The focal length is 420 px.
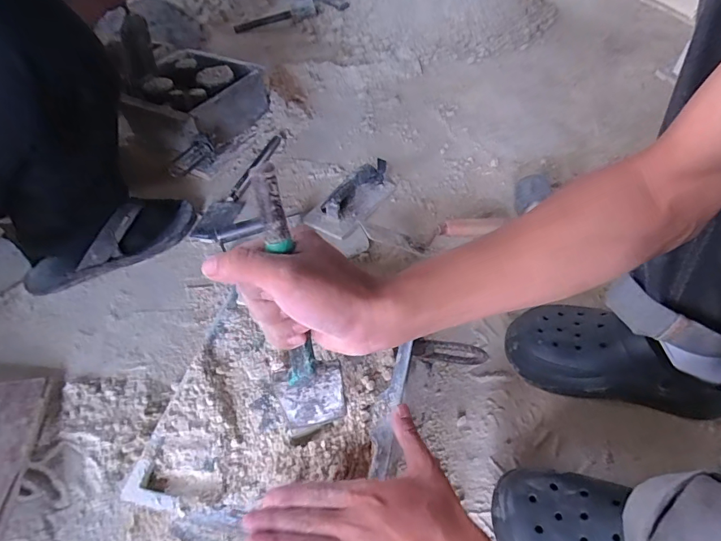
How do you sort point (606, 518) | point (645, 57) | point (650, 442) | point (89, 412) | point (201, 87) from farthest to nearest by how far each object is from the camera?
point (645, 57)
point (201, 87)
point (89, 412)
point (650, 442)
point (606, 518)

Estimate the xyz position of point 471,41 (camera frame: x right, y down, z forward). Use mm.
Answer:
(323, -658, 1191)

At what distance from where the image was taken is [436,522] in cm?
30.8

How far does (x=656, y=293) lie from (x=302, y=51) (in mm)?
1130

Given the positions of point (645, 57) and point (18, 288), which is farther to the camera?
point (645, 57)

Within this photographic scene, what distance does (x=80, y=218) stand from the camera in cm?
64.3

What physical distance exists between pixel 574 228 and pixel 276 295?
0.698ft

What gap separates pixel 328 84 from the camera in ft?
3.588

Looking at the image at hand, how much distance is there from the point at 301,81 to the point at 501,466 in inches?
38.04

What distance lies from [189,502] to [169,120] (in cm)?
66.7

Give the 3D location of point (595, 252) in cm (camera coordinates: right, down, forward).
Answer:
(17.5, -1.3, 29.9)

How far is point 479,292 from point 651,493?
219 mm

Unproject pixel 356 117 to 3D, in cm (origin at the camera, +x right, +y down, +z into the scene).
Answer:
(-0.6, -35.6, 98.7)

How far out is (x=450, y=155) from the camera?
900 millimetres

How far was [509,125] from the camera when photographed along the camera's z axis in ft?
3.190

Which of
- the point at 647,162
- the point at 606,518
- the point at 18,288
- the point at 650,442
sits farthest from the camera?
the point at 18,288

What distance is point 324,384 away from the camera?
35.3 cm

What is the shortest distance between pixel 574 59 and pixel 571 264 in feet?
3.713

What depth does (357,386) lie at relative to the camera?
428 mm

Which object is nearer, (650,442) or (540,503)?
(540,503)

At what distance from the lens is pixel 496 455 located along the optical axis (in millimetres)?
493

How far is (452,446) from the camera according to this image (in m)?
0.508
